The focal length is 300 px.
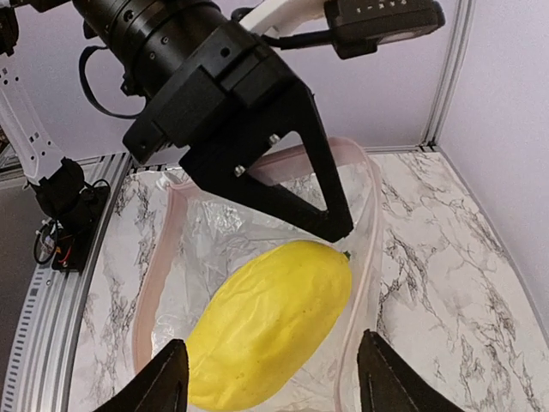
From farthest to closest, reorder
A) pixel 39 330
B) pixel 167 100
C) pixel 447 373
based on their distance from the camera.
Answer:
pixel 39 330, pixel 447 373, pixel 167 100

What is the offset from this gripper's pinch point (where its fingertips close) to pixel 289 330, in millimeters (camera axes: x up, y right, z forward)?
(-11, 10, 42)

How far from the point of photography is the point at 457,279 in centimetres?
38.2

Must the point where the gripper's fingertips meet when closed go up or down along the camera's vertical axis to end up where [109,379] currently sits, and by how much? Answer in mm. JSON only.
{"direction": "down", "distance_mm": 179}

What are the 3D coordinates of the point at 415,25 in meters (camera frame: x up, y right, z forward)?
(0.075, 0.063, 0.099)

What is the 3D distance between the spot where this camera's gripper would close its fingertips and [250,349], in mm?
44

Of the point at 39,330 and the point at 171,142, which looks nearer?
the point at 171,142

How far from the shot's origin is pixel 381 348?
0.263ft

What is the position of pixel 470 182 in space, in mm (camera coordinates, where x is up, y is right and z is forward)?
(45, 432, 527)

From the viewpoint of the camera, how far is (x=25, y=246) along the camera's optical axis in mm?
450

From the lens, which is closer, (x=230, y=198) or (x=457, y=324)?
(x=230, y=198)

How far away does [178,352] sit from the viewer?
0.085m

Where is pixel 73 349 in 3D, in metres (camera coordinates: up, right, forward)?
(-0.210, -0.279, 0.325)

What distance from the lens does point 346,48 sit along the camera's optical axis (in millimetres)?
115

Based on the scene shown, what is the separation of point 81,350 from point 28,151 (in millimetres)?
292

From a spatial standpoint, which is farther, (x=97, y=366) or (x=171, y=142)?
(x=97, y=366)

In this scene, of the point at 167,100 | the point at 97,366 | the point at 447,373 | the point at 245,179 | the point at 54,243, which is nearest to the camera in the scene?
the point at 167,100

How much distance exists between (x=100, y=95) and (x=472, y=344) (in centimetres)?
79.6

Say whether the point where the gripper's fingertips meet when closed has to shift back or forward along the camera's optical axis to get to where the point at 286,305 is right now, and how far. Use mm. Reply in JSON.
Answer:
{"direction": "forward", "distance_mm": 44}

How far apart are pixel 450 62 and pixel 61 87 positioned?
0.843 m

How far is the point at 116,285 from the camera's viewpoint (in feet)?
1.317

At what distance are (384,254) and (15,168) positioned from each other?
95.5 cm

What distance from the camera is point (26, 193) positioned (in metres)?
0.560

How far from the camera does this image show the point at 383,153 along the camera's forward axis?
2.004ft

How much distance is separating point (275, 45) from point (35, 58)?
0.630 meters

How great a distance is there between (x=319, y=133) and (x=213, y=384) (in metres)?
0.130

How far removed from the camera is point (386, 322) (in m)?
0.350
